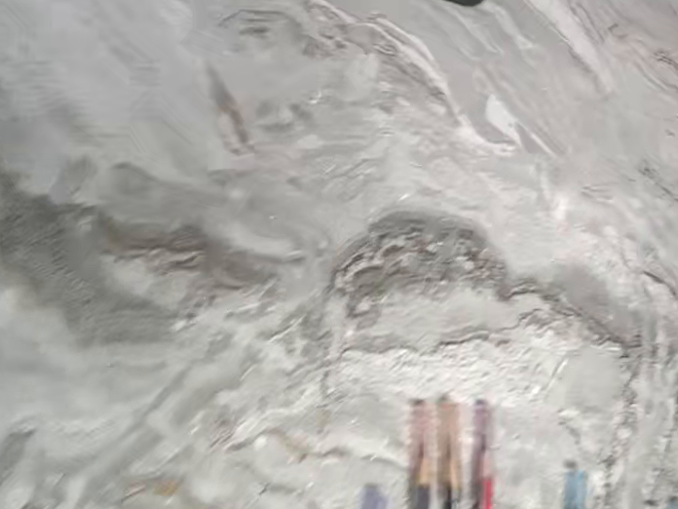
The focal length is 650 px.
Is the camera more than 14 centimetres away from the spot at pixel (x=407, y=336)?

Yep

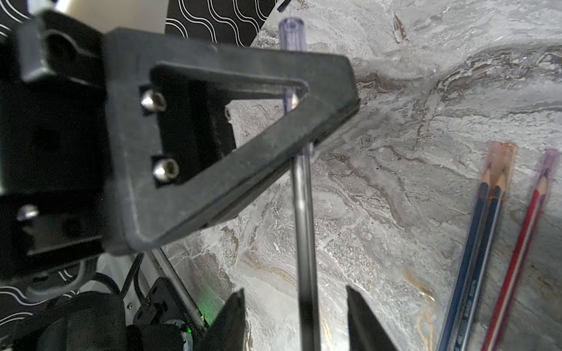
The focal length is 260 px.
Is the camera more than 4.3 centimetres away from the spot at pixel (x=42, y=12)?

Yep

